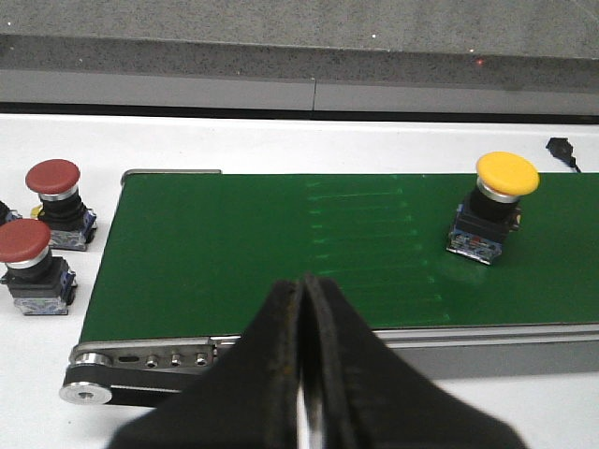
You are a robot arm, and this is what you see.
how far in front of the tool tip is the green conveyor belt, along the approach
I need it in mm.
Answer: Approximately 204 mm.
What's the left-right separation from the fingertips to the red button at pixel <52, 177> (mm)?
Answer: About 186 mm to the left, I think.
Tell me the along-axis distance from the gripper's tips to the red button at pixel <52, 177>. I need it in mm.
Answer: 248 mm from the fingertips.
